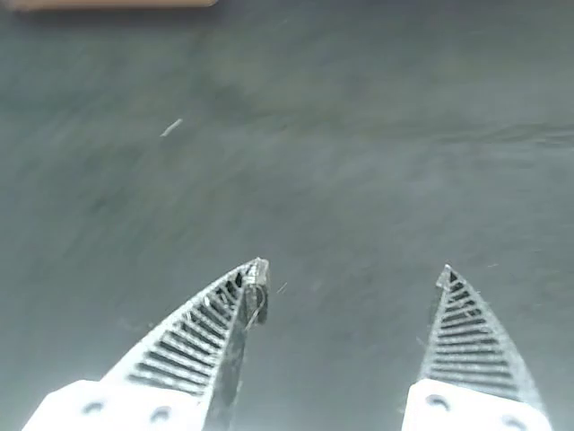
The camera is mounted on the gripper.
distance from camera to point (108, 281): 248 mm
distance from camera to point (532, 326): 236 mm
distance from camera to point (56, 45): 302 mm
distance from camera to point (341, 233): 256 mm
distance from camera to point (261, 226): 258 mm
distance from camera to point (299, 189): 265 mm
